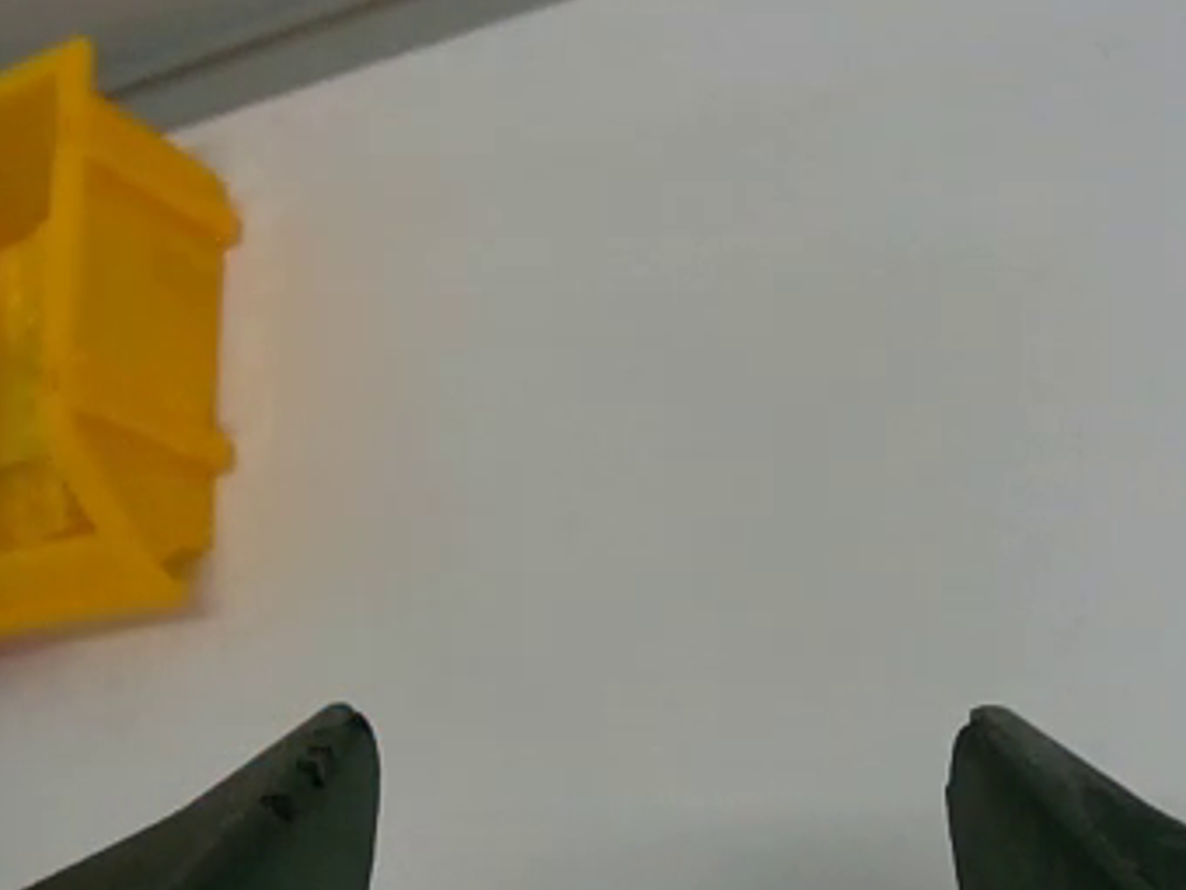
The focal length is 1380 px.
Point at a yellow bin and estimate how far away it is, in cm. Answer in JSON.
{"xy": [8, 455], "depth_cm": 49.2}
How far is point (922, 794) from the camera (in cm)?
33.6
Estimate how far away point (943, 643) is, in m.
0.344
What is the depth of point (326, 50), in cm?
52.5
